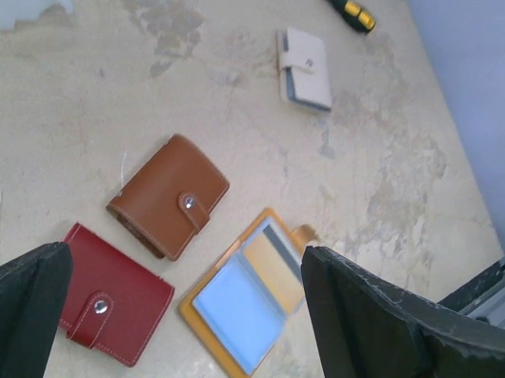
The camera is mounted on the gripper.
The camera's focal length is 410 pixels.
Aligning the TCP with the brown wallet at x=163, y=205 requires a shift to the left.
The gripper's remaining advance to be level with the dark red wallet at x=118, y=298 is 7.3cm.
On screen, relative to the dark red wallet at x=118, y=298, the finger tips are higher.
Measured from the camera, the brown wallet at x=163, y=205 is 37.6cm away.
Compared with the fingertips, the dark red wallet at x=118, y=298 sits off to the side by 6.4cm left.
